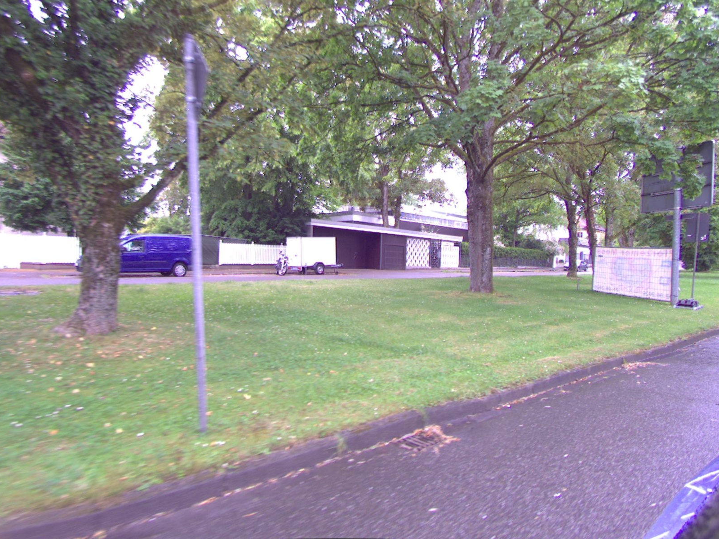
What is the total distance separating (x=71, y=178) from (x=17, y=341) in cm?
228

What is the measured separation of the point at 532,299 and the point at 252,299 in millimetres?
8140

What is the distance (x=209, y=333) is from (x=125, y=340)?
51.0 inches

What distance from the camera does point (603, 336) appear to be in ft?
29.7

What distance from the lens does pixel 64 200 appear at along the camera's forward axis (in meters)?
6.20

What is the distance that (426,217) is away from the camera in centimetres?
5017

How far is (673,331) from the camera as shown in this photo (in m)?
9.71

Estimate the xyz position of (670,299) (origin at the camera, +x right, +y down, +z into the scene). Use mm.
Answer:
(10592, 974, 15670)

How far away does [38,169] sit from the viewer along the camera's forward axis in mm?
6193

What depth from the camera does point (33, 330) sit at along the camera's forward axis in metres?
6.14

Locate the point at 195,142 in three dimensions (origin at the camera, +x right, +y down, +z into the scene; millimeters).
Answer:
(-1243, -931, 3328)

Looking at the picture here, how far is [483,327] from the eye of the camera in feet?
30.4

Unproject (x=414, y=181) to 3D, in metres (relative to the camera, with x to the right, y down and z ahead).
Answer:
(4.85, -7.43, 39.30)

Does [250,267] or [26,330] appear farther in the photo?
[250,267]

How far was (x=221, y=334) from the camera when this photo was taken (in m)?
7.08

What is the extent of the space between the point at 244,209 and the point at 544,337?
80.5ft

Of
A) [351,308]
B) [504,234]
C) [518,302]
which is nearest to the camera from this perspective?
[351,308]

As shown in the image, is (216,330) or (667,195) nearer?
(216,330)

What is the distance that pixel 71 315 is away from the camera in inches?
248

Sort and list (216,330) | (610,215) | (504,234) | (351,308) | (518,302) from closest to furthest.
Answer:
(216,330)
(351,308)
(518,302)
(610,215)
(504,234)

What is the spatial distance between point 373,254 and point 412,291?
23.0m

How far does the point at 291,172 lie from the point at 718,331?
26.2 m

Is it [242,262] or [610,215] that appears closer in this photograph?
[610,215]
